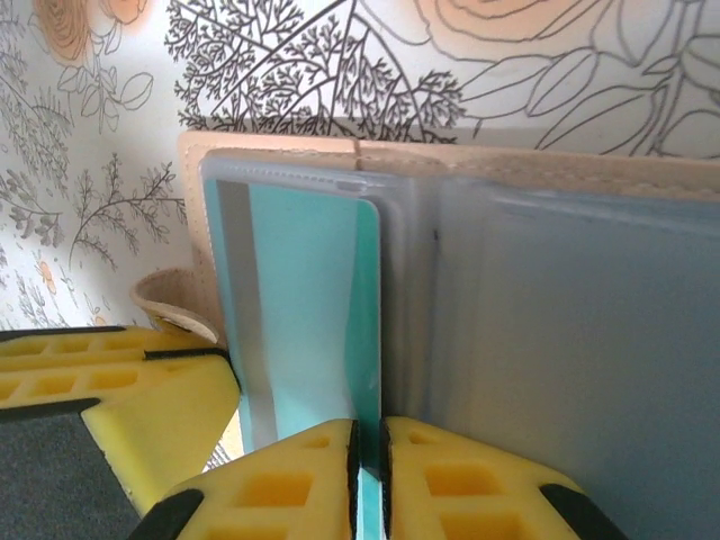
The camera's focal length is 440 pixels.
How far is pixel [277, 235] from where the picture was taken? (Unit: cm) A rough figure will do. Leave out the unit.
10
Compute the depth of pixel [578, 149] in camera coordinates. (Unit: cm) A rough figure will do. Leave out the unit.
6
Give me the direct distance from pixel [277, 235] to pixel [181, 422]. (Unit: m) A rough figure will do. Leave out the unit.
0.05
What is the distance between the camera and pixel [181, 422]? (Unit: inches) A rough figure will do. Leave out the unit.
4
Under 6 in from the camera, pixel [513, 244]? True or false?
true
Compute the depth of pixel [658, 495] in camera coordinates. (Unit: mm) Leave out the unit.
63
